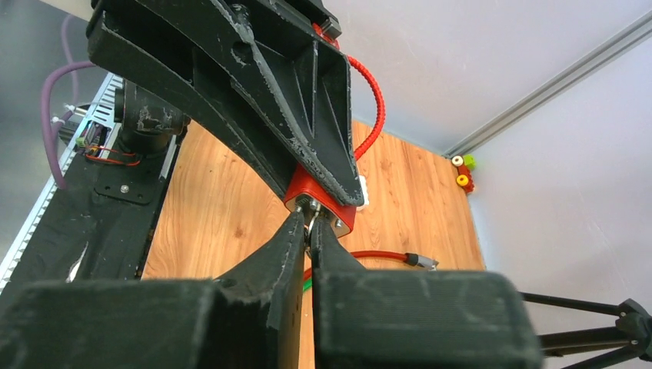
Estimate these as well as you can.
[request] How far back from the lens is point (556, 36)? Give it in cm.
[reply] Point (556, 36) sits about 66.8 centimeters away.
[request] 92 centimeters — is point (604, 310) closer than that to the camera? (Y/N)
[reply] Y
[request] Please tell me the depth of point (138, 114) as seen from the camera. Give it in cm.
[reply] Depth: 37.7 centimeters.
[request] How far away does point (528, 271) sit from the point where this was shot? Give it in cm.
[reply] 70.6 centimeters, roughly.
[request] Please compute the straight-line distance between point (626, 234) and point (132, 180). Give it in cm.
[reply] 82.1 centimeters
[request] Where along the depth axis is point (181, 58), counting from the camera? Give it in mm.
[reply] Estimated at 139 millimeters.
